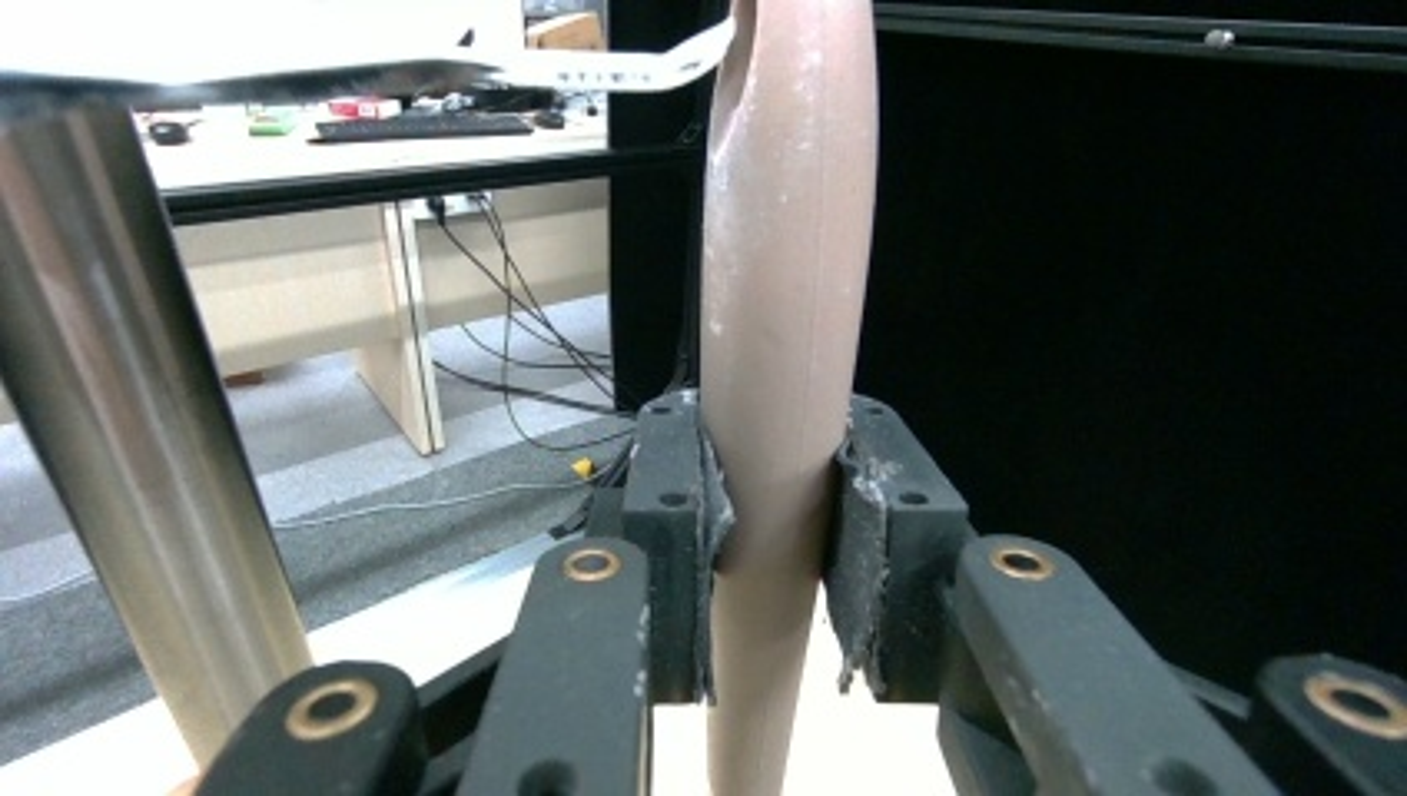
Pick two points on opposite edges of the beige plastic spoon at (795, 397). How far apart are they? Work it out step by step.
True span ~ 1.8 cm
Edge pixels: (702, 392), (848, 401)
Span in pixels = sqrt((848 - 702)**2 + (401 - 392)**2) = 146 px
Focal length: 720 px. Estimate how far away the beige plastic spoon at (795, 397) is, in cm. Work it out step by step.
Depth = focal length * true span / span in pixels = 720 * 1.8 / 146 = 8.9 cm
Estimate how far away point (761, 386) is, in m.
0.085
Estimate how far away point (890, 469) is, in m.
0.086
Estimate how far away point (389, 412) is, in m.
2.174
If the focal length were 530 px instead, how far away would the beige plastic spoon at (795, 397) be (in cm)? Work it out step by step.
Depth = focal length * true span / span in pixels = 530 * 1.8 / 146 = 6.5 cm
